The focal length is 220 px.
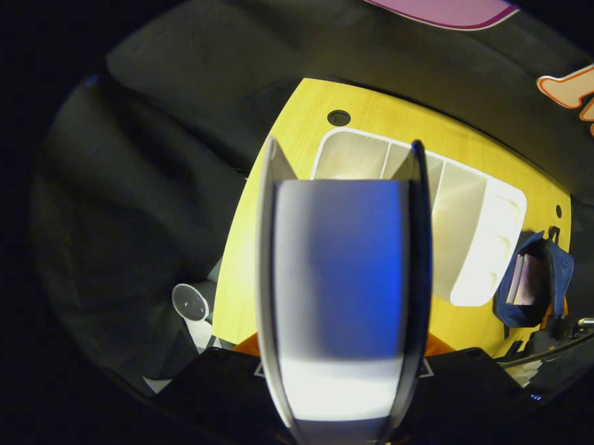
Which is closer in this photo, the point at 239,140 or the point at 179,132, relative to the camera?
the point at 179,132

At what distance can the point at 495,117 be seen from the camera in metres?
0.26

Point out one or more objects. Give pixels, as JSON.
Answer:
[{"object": "blue book", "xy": [338, 269]}]

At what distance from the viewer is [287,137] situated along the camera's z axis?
1.388 feet

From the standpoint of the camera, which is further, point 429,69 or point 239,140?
point 239,140

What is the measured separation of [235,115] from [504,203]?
63.7 cm

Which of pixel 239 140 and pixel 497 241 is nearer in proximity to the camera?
pixel 497 241

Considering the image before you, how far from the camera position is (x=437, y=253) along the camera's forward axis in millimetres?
314

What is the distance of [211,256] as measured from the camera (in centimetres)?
104.5

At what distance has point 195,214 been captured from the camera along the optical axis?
2.435ft

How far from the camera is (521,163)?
343 mm

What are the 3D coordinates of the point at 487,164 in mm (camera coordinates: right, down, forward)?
(482, -176, 366)

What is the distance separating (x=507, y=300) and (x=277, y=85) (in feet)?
2.84

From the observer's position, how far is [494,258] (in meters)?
0.22

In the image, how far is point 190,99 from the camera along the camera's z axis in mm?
359

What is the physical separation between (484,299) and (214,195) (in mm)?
872

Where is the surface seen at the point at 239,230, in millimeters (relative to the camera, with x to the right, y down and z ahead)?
(-116, 18, 414)

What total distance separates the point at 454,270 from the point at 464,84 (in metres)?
0.39
